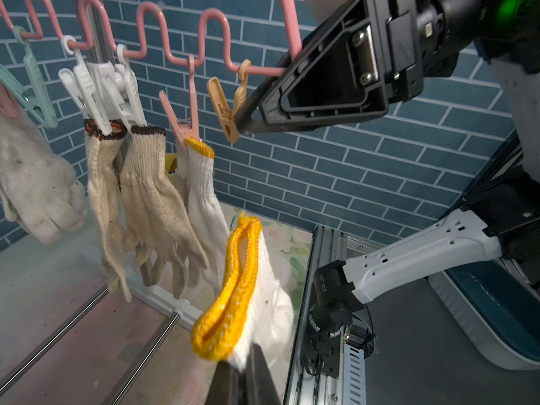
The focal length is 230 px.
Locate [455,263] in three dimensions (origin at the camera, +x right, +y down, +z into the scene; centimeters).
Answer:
(25.9, 8.2, 36.3)

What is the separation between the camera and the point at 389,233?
732 millimetres

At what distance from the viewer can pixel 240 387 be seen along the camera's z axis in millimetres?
68

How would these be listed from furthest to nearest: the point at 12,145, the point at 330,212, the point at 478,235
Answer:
the point at 330,212 > the point at 478,235 > the point at 12,145

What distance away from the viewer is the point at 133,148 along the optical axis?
22.8 centimetres

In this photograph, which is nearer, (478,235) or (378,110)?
(378,110)

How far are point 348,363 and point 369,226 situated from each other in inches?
15.15

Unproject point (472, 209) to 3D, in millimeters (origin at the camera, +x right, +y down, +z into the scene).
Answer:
(282, 11, 369)

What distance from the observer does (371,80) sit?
154 mm

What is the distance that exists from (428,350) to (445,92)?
50.5cm

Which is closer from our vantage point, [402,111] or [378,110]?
[378,110]

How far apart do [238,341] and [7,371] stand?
0.533m

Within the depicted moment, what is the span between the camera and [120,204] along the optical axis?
10.49 inches

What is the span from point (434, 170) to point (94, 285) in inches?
32.54

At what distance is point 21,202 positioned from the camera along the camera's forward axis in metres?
0.239

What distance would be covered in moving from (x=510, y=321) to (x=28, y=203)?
0.984 m

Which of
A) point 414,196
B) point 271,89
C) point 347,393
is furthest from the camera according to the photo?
point 414,196

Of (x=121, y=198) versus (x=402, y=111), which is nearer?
(x=121, y=198)

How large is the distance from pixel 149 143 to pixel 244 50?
45.1 centimetres

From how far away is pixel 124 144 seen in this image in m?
0.240

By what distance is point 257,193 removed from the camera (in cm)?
77.0

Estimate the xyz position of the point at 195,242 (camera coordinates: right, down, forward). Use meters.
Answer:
(-0.090, 0.045, 0.264)

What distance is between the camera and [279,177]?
0.722 meters
